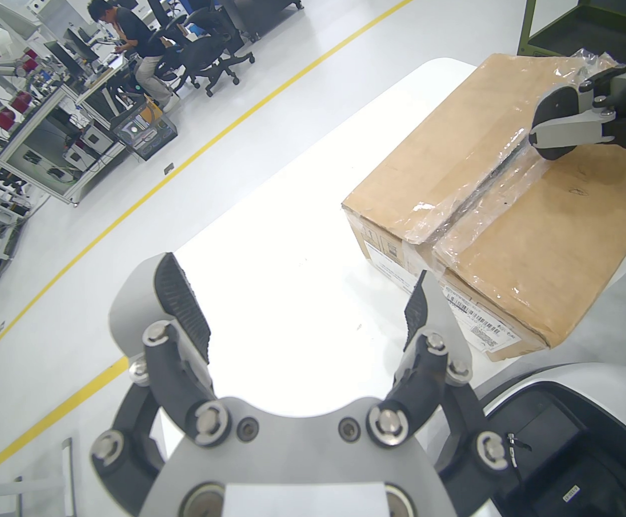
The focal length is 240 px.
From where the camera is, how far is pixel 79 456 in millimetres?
1203

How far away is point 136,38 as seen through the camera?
2240mm

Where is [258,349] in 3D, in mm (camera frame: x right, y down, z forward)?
(-101, 170, 438)

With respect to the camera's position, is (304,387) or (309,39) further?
(309,39)

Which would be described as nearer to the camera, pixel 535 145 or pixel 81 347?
pixel 535 145

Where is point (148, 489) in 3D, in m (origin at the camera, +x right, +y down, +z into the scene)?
(-0.041, 0.058, 0.053)

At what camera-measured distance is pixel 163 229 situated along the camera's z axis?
5.887ft

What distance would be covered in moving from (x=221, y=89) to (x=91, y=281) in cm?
227.5

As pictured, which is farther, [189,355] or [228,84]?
[228,84]

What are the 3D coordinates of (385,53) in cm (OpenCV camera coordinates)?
(53.2, -150.2, 170.9)

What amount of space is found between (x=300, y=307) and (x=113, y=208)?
2.781 meters

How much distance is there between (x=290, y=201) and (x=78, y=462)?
1999 mm

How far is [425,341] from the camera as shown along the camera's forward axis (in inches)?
3.39

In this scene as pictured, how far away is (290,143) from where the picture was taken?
165.5 cm

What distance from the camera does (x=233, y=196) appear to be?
5.394 ft

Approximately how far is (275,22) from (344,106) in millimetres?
2115

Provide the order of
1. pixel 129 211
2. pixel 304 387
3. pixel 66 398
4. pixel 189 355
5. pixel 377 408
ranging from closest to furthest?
pixel 377 408 → pixel 189 355 → pixel 304 387 → pixel 66 398 → pixel 129 211

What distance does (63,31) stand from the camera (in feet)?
6.333

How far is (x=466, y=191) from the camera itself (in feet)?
0.804

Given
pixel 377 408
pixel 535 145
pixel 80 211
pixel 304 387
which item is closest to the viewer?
pixel 377 408

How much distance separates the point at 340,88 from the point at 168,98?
2.287m

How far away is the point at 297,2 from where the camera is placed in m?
2.554

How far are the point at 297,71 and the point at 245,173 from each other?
1130mm
